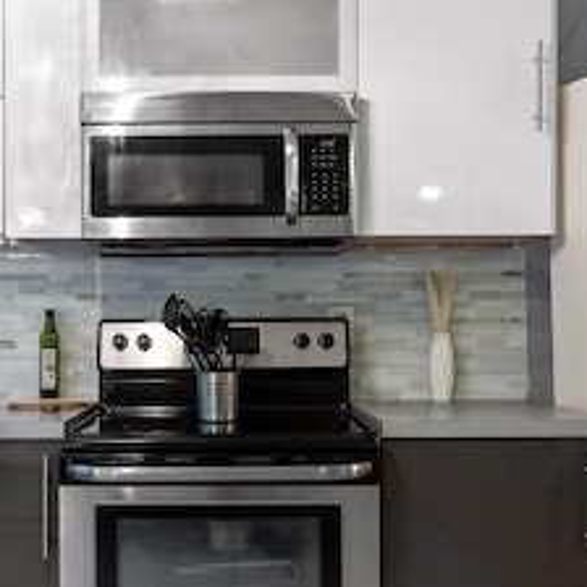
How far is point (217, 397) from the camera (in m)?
2.541
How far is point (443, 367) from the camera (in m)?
2.963
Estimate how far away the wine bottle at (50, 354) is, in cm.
296.3
